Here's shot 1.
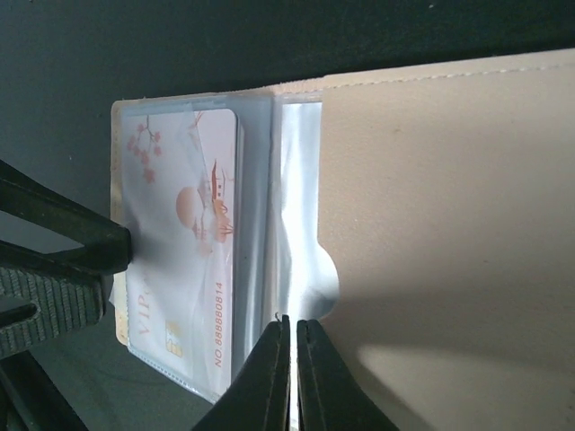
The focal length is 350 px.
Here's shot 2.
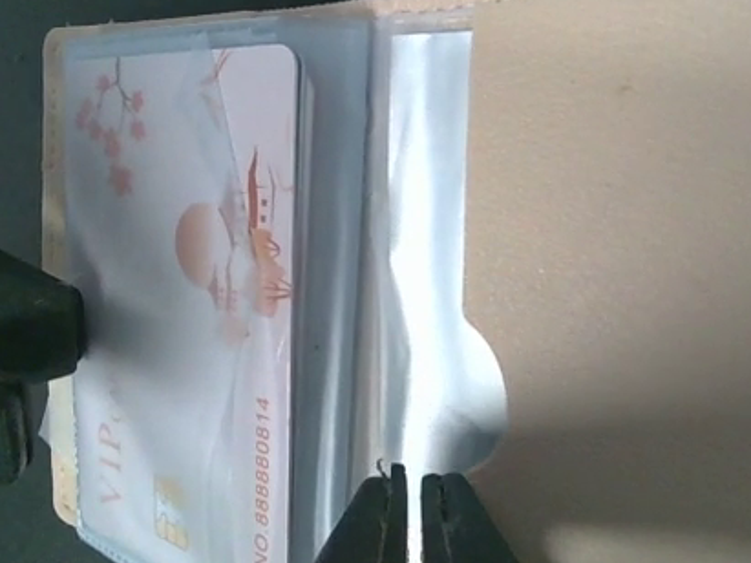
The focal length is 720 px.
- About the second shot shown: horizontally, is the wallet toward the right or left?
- Right.
